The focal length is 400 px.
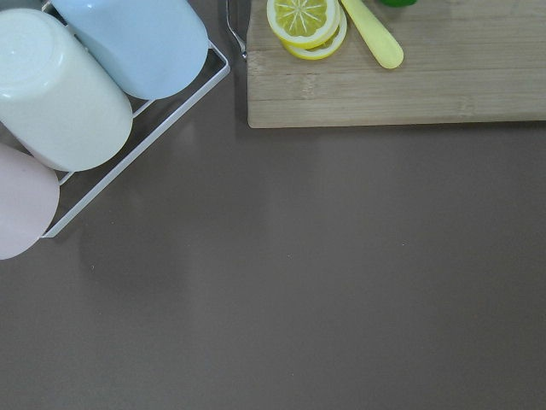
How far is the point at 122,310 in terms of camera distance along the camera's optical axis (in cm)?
35.6

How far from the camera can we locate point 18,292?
1.184 ft

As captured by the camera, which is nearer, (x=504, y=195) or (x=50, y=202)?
(x=50, y=202)

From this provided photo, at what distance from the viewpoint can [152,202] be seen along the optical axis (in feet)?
1.183

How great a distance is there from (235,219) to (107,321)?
0.148 meters

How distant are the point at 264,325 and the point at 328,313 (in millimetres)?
57

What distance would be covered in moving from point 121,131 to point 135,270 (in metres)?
0.139

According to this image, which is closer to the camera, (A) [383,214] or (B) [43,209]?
(B) [43,209]

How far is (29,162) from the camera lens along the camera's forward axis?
0.862 ft

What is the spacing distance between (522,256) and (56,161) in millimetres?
377

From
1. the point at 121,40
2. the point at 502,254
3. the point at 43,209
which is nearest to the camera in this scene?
the point at 121,40

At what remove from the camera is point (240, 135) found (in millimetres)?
360

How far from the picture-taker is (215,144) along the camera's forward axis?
0.361 meters

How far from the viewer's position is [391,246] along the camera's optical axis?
35.0 cm

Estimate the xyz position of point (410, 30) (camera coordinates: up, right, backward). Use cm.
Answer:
(15.3, 11.9, -34.3)

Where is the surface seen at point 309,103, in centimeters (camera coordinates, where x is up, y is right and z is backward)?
(9.0, 3.1, -34.4)

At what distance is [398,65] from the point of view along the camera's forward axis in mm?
337
